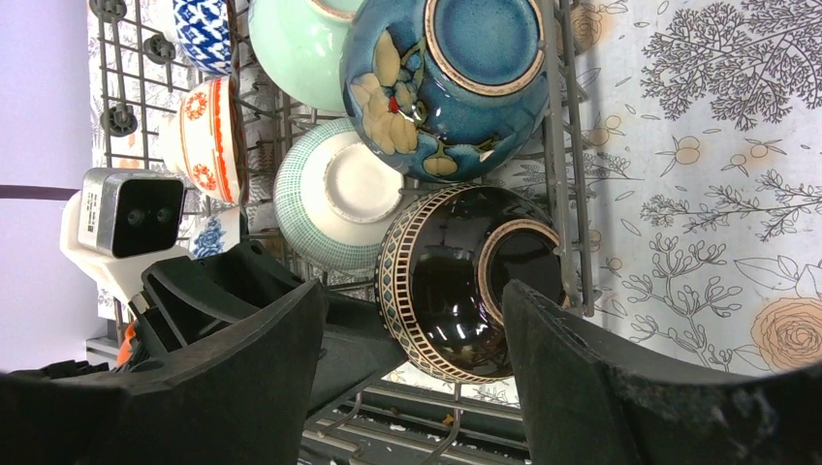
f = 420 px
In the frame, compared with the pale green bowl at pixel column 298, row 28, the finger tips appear lower.
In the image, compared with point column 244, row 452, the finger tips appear higher.
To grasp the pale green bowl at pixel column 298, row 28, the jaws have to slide left.
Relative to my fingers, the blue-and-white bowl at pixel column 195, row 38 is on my left.
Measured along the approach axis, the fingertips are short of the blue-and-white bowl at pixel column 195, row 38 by 0.262 meters.
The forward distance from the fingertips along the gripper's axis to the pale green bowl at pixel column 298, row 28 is 0.181 meters.
